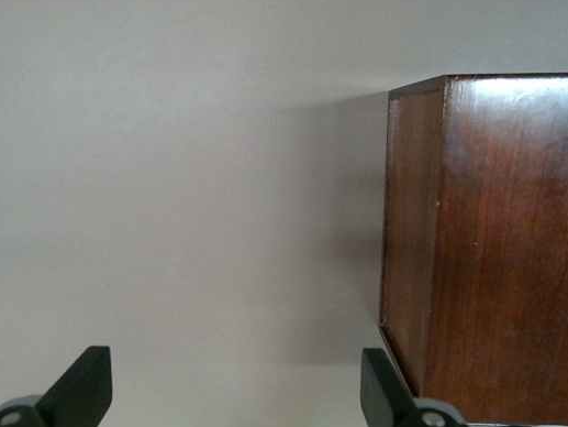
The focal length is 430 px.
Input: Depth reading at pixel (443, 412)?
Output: 160 millimetres
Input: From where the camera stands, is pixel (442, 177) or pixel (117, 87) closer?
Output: Pixel (442, 177)
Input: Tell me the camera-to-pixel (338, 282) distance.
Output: 634 millimetres
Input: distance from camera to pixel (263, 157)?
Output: 597 millimetres
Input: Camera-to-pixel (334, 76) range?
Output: 574 millimetres
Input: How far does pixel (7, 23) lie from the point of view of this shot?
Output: 560 millimetres
